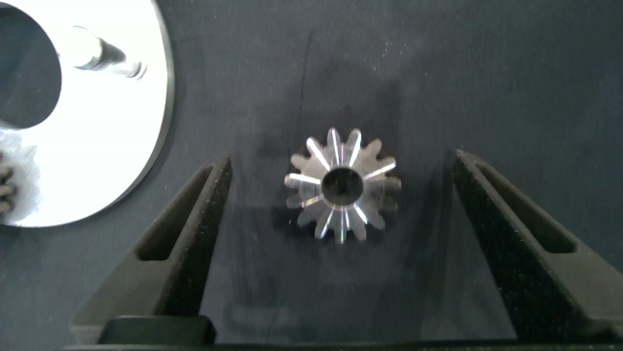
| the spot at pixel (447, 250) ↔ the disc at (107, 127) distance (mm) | 159 |
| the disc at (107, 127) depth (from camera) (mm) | 134 |
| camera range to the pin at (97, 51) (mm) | 105 |
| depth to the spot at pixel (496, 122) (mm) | 131 |
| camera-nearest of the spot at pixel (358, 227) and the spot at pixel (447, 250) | spot at pixel (358, 227) |
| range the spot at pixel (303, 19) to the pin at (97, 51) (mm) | 75 |
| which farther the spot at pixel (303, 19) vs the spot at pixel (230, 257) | spot at pixel (230, 257) |
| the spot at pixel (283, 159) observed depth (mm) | 140 |
